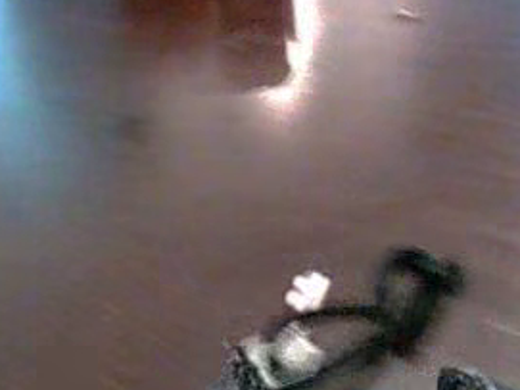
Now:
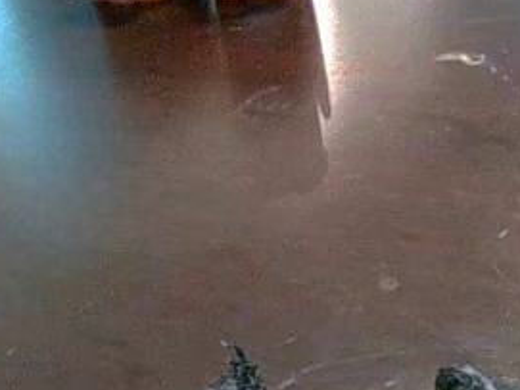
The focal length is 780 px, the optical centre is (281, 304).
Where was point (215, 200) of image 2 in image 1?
[206, 93]
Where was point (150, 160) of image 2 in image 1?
[158, 70]
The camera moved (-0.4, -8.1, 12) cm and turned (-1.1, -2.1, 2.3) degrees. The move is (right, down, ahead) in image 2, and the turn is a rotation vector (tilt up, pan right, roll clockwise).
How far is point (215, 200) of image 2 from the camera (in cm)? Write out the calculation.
In image 1: (206, 93)
Lens distortion: small
Corrected for the turn = (206, 93) rotated by (1.1, 2.1, -2.3) degrees = (226, 80)
Shift in y = 80 - 200 = -120 px
Pixels from centre = 80 - 304 = -224 px
Depth = (focal length × move down - pixels from centre × move ahead) / shift = (780 × (-8.1) - (-224) × 12) / (-120) = (-6318 - (-2688)) / (-120) = -3630 / (-120) = 30.2 cm
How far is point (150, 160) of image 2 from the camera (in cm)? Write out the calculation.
In image 1: (158, 70)
Lens distortion: small
Corrected for the turn = (158, 70) rotated by (1.1, 2.1, -2.3) degrees = (177, 59)
Shift in y = 59 - 160 = -101 px
Pixels from centre = 59 - 304 = -245 px
Depth = (focal length × move down - pixels from centre × move ahead) / shift = (780 × (-8.1) - (-245) × 12) / (-101) = (-6318 - (-2940)) / (-101) = -3378 / (-101) = 33.4 cm
